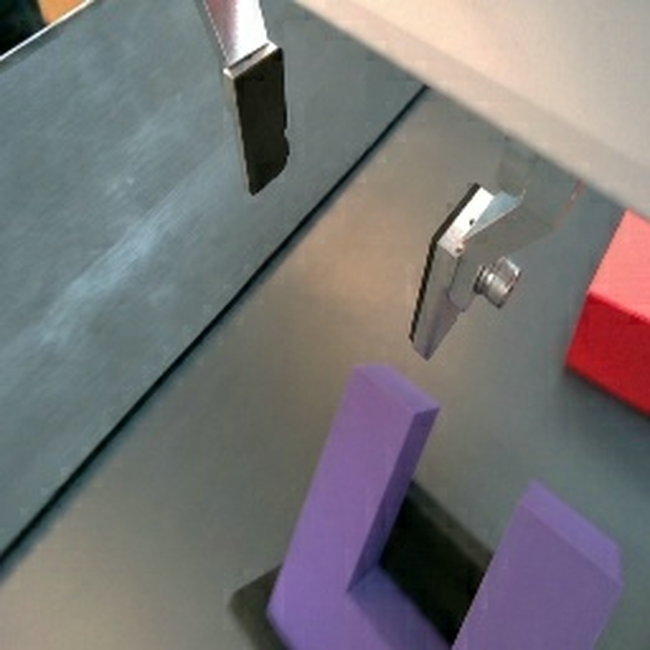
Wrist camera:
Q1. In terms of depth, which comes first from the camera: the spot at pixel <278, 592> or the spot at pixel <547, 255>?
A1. the spot at pixel <278, 592>

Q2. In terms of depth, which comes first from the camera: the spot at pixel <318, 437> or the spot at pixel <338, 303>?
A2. the spot at pixel <318, 437>

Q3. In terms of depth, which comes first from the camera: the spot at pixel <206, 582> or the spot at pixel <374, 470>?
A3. the spot at pixel <374, 470>

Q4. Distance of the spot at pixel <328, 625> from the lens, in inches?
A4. 6.5 inches

